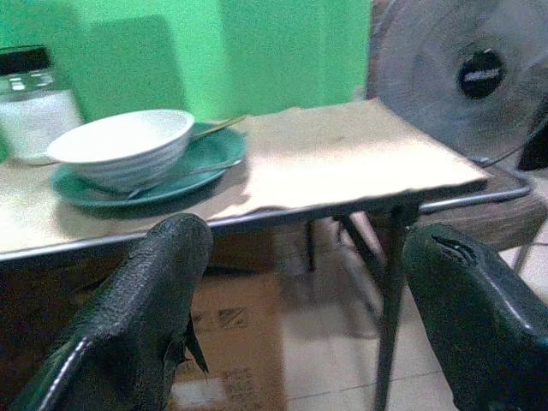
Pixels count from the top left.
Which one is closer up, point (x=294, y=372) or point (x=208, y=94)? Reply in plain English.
When point (x=294, y=372) and point (x=208, y=94) are compared by distance to the camera, the closer is point (x=208, y=94).

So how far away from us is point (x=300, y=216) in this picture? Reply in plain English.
In camera coordinates, point (x=300, y=216) has a depth of 356 millimeters.

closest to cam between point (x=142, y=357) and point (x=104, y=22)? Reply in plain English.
Between point (x=142, y=357) and point (x=104, y=22), the lens is nearest to point (x=142, y=357).

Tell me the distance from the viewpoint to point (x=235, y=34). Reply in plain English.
The photo places point (x=235, y=34) at a depth of 555 millimeters.

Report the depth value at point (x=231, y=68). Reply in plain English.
The distance from the camera to point (x=231, y=68) is 580 millimeters.

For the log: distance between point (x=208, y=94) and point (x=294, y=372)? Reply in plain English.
Measured point to point, point (x=208, y=94) and point (x=294, y=372) are 680 millimeters apart.

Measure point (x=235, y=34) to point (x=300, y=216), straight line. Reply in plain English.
Going straight from point (x=235, y=34) to point (x=300, y=216) covers 357 millimeters.

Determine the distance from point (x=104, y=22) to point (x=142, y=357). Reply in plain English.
Measured point to point, point (x=104, y=22) and point (x=142, y=357) are 600 millimeters apart.

